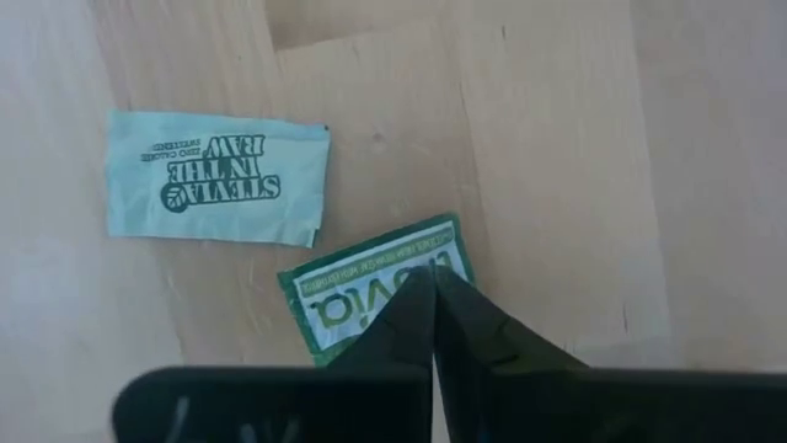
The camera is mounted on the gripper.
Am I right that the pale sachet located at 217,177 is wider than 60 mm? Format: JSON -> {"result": false}
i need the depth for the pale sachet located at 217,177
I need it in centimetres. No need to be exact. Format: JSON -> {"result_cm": 11}
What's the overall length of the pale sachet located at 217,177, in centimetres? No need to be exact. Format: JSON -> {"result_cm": 6}
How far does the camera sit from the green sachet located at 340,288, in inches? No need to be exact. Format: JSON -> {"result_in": 4}
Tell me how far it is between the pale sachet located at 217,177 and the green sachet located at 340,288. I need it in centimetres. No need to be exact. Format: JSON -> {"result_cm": 4}
